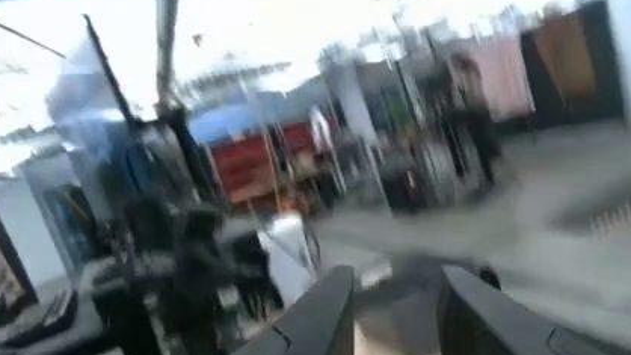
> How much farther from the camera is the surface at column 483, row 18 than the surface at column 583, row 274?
Approx. 1.95 m.
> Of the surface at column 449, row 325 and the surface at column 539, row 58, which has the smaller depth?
The surface at column 449, row 325.
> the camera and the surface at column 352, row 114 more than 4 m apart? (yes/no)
Yes.
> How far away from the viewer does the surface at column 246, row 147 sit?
Approx. 4.96 m.
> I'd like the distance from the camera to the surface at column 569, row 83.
Approx. 4.62 m.
